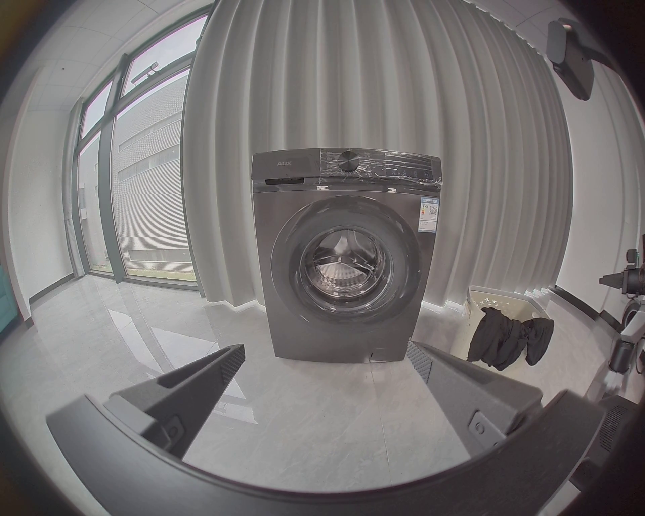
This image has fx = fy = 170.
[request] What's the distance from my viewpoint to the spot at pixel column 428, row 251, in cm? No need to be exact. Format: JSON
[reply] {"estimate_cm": 52}
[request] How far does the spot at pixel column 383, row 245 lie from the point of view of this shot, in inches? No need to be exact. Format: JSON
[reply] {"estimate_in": 20}
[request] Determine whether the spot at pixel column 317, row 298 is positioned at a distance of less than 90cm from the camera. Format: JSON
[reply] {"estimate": true}
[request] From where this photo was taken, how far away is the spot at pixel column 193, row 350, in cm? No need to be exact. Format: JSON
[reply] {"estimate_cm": 72}
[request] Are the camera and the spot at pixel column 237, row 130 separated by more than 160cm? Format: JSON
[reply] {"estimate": false}
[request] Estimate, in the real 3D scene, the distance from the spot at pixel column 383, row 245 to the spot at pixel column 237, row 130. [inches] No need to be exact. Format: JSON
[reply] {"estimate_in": 39}
